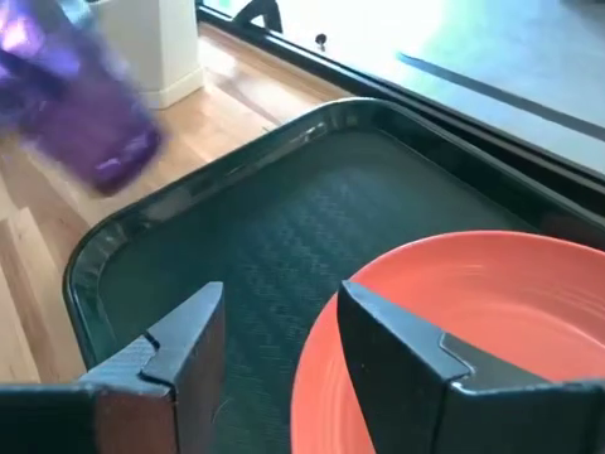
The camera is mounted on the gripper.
Query: Does reaching the tray seen at (358, 182) mean moving the hand left or right? Return JSON.
Result: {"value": "right"}
